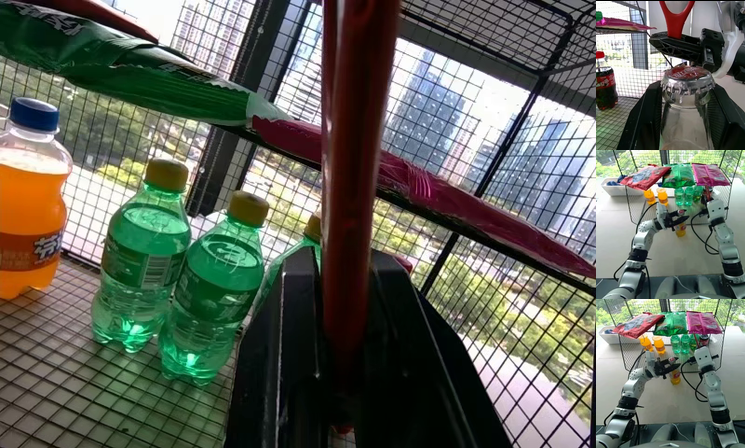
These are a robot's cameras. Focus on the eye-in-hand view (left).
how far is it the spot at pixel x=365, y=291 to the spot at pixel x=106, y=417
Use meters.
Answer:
0.262 meters.
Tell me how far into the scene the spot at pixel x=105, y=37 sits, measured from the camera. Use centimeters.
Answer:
13.5 centimeters.
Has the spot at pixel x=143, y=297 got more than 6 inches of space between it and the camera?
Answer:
Yes.
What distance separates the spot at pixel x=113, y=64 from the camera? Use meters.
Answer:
0.127 meters.
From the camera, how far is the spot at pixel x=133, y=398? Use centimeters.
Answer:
27.0 centimeters.
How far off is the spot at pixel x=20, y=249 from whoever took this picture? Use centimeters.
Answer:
28.7 centimeters.
